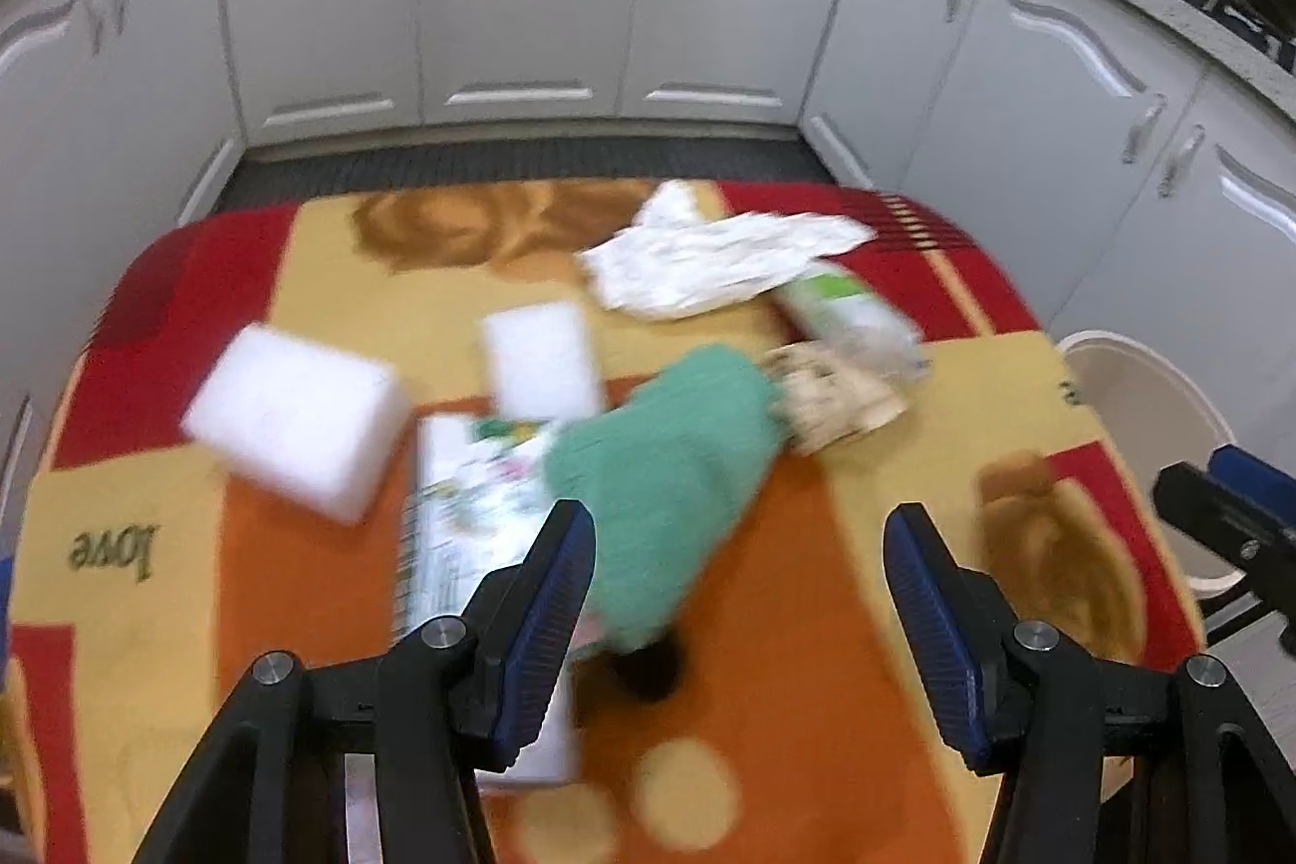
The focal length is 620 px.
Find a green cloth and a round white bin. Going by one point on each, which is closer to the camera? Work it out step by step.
Green cloth: at (665, 471), depth ≈ 16.5 cm
Round white bin: at (1158, 422), depth ≈ 51.6 cm
Comparison: 16.5 < 51.6
Closer: green cloth
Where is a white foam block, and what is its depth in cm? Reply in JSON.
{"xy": [300, 417], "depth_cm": 18.0}
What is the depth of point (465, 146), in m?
1.201
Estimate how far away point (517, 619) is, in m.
0.082
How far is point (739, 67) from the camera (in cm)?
128.6
